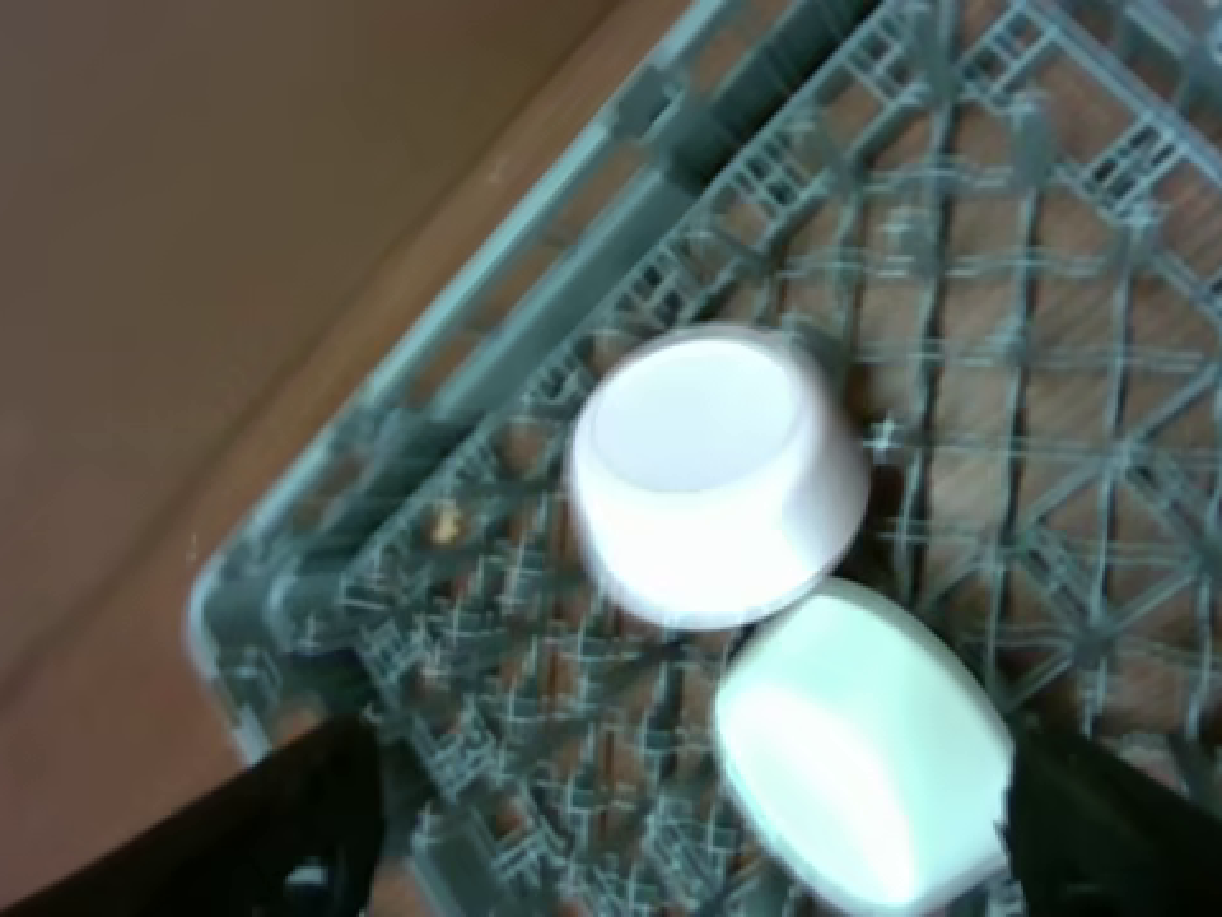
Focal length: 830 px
[request] What's the small bowl at (719,472)'s width?
[reply] 4.3 inches
